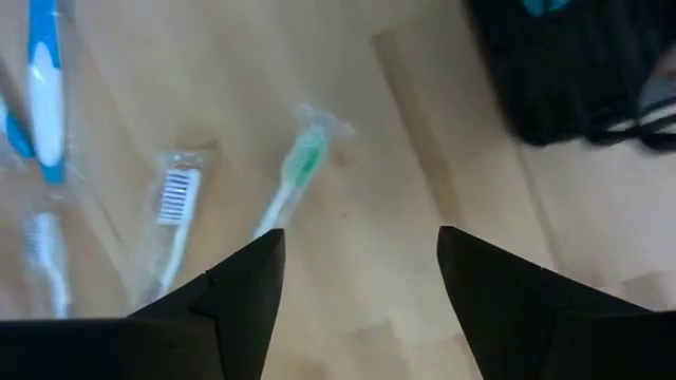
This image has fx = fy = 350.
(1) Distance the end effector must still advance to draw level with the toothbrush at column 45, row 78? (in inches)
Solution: roughly 3.3 inches
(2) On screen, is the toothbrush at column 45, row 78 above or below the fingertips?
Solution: above
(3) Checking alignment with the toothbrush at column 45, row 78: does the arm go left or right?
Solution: left
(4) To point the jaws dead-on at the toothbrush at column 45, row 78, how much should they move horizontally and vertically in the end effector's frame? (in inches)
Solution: left by 6.2 inches; up by 1.8 inches
